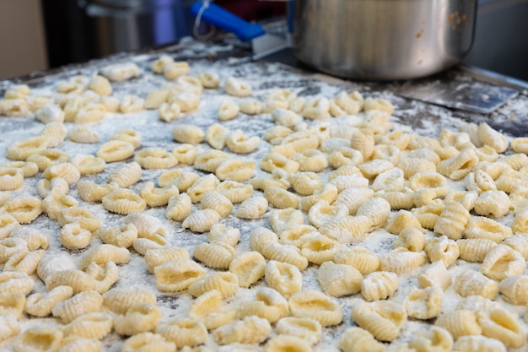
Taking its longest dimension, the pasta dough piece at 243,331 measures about 0.031 m.
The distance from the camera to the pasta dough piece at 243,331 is 0.558 m.
